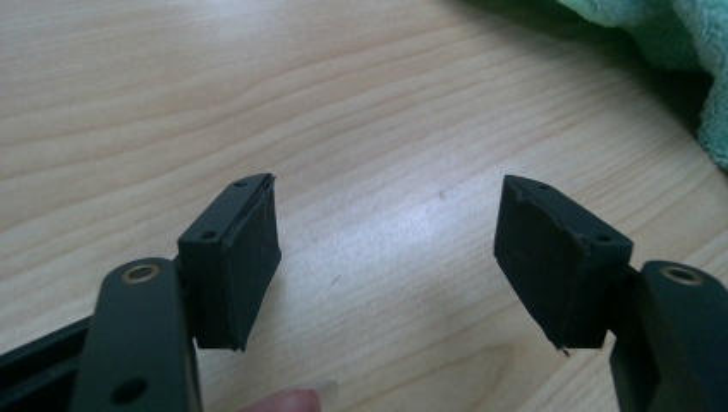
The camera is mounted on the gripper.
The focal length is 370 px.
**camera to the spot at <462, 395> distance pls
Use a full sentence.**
Looking through the camera, the spot at <462, 395> is about 10.6 centimeters away.

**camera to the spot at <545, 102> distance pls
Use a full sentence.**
In this image, the depth of the spot at <545, 102> is roughly 16.9 centimeters.

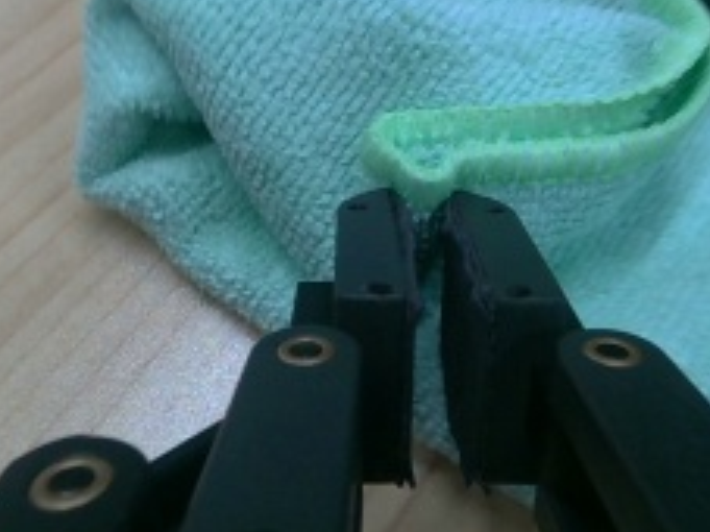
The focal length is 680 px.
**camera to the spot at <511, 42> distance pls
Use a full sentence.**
Looking through the camera, the spot at <511, 42> is about 9.9 centimeters away.

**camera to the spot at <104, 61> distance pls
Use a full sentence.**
In this image, the depth of the spot at <104, 61> is roughly 10.7 centimeters.

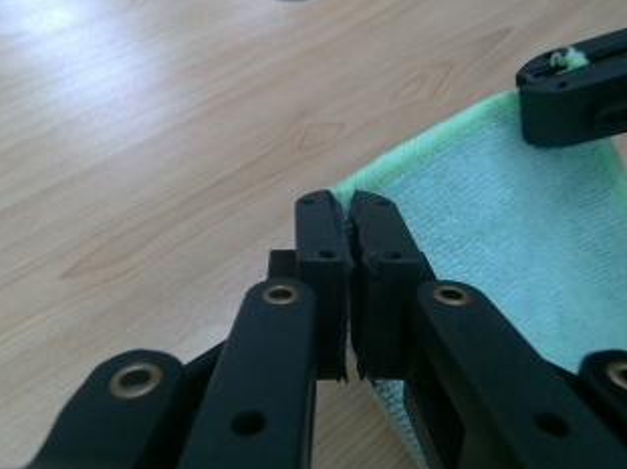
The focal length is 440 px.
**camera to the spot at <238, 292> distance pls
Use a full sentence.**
Looking through the camera, the spot at <238, 292> is about 18.2 centimeters away.

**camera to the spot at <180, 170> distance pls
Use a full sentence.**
In this image, the depth of the spot at <180, 170> is roughly 21.5 centimeters.

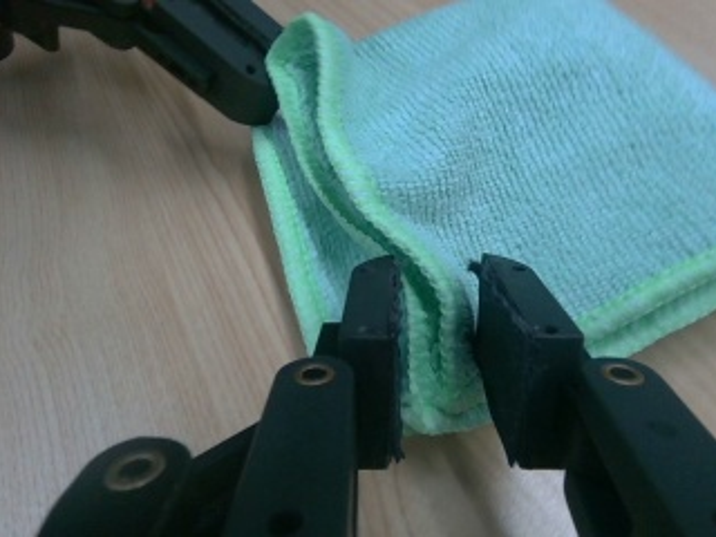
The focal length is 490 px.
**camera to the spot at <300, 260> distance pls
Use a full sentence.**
Looking through the camera, the spot at <300, 260> is about 11.5 centimeters away.

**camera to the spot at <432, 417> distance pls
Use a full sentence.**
In this image, the depth of the spot at <432, 417> is roughly 9.2 centimeters.

